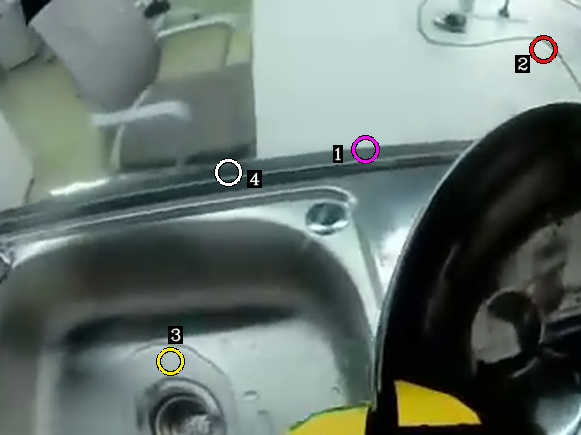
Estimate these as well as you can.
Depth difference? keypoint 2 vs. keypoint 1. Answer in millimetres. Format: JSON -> {"result_mm": 282}
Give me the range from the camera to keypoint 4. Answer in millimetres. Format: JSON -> {"result_mm": 362}
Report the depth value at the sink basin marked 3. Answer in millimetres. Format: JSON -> {"result_mm": 400}
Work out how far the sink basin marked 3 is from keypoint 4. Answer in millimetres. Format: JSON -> {"result_mm": 232}
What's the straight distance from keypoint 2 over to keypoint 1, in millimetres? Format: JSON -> {"result_mm": 667}
